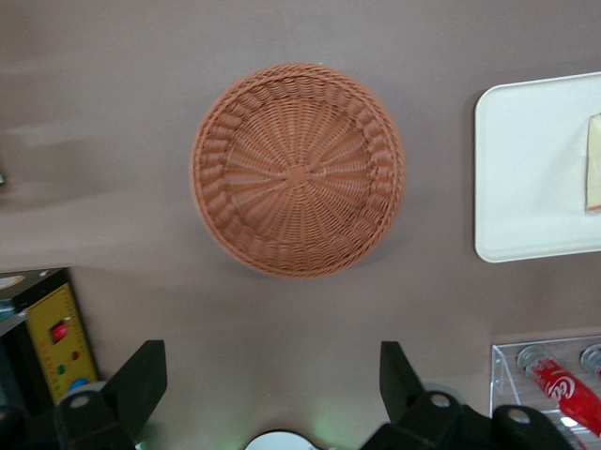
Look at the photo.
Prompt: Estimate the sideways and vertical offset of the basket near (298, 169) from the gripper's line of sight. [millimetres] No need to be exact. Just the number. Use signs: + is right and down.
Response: +7, -78

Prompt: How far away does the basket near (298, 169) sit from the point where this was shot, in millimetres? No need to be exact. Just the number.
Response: 536

